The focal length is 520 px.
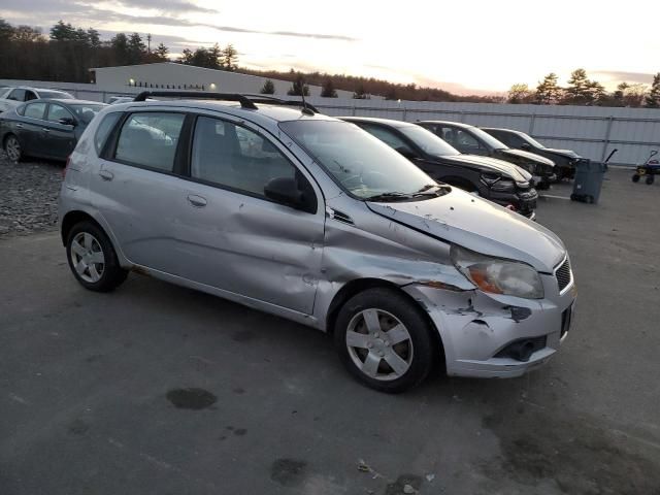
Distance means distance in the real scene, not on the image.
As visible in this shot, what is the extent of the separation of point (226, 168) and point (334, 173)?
870 millimetres

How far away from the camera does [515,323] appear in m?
3.12

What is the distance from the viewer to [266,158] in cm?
381

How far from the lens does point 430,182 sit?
14.7ft

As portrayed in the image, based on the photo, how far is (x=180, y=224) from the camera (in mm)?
4086

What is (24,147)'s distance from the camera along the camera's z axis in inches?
461

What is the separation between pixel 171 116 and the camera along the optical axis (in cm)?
429

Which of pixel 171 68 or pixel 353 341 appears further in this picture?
pixel 171 68

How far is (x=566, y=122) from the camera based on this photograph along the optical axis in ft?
73.8

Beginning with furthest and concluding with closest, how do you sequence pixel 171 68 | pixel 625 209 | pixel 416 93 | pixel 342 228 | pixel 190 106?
pixel 416 93 → pixel 171 68 → pixel 625 209 → pixel 190 106 → pixel 342 228

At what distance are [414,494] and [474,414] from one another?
911 mm

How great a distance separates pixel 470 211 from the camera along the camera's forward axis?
3816 mm

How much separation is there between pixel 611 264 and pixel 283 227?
17.3 ft

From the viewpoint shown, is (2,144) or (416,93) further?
(416,93)

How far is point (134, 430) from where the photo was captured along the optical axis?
2922 mm

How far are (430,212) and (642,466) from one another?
1.88 metres

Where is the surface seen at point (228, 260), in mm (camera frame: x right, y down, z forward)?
(-757, 96, 3906)

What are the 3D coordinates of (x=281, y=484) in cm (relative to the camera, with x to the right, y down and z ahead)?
(-24, 116, 258)

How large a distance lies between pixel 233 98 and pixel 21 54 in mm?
76340

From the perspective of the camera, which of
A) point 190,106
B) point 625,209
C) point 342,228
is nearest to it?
point 342,228

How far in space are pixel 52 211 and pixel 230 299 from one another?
17.0 feet

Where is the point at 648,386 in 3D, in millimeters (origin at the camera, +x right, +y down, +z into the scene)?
(2270, 990, 3738)
